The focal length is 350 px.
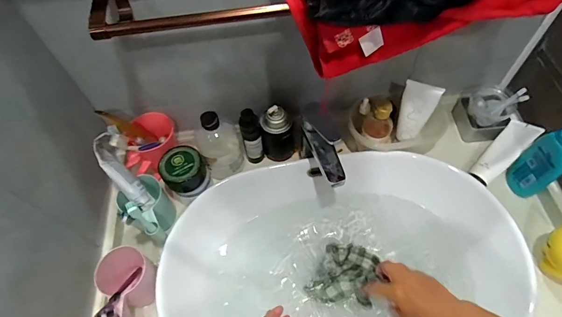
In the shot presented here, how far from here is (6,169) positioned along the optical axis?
0.43 meters

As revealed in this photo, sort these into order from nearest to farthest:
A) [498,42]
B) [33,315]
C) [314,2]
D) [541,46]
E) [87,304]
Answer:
1. [314,2]
2. [33,315]
3. [87,304]
4. [541,46]
5. [498,42]

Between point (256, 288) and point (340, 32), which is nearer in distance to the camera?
point (340, 32)

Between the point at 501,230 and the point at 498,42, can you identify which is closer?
the point at 501,230

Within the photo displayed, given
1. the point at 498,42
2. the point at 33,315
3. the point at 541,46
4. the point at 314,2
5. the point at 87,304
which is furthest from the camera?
the point at 498,42

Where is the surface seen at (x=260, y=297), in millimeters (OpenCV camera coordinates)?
(-37, 245, 625)

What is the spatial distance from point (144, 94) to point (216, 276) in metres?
0.35

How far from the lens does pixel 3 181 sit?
0.43 m

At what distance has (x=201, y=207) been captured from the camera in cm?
65.2

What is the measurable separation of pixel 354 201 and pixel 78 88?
54.2cm

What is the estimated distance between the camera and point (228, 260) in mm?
641

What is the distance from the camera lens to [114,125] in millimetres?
578

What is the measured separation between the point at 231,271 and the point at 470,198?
0.44m

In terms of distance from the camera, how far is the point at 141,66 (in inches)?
22.70

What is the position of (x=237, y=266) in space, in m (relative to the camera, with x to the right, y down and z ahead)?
(-0.078, 0.196, 0.643)

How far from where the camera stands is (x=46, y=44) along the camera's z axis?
0.52 metres

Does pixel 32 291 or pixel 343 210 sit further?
pixel 343 210

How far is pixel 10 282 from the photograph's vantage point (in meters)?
0.42

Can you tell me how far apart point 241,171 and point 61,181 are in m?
0.31

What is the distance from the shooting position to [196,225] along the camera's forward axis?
0.64m

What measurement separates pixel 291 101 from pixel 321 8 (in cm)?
33.8

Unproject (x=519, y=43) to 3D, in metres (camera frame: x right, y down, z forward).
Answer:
(0.446, -0.215, 0.662)

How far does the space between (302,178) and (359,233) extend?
0.512 feet
